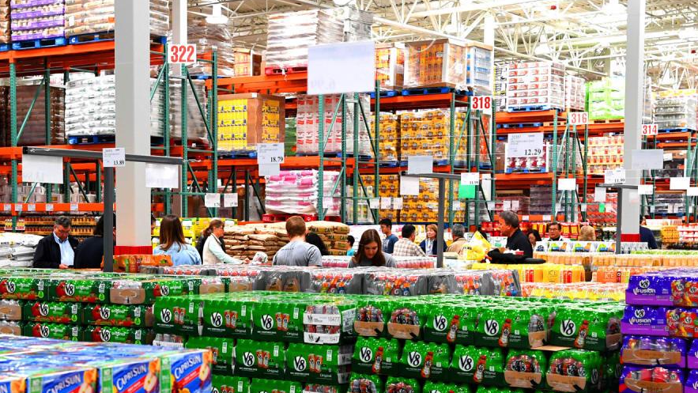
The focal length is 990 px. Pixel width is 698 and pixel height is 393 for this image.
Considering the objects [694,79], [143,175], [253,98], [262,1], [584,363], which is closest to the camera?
[584,363]

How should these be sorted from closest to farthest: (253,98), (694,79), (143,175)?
1. (143,175)
2. (253,98)
3. (694,79)

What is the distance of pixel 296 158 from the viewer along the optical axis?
50.2 ft

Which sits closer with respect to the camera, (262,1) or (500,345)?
(500,345)

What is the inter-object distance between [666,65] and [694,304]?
34.0 meters

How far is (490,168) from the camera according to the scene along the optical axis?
17.1 m

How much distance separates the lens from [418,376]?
16.7 ft

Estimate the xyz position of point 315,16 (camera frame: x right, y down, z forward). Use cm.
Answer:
(-49, -265, 1467)

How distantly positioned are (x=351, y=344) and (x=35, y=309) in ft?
7.14

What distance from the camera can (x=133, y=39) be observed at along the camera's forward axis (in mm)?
9272

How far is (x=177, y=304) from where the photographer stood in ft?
18.4

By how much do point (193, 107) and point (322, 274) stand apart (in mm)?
7927

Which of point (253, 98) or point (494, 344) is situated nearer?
point (494, 344)

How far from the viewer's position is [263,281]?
7.08 m

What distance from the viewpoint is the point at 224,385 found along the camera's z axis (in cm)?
549

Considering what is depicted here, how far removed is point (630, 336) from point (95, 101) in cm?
963

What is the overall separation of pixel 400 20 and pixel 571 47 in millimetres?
11340

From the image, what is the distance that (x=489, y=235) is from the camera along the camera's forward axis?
18.0 meters

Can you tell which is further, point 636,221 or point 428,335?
point 636,221

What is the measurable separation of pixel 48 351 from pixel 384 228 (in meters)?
10.2

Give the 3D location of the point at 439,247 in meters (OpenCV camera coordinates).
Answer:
(0.81, 0.45, 8.85)

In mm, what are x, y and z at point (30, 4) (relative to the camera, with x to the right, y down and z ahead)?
(-4281, -2584, 13213)

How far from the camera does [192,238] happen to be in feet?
43.6
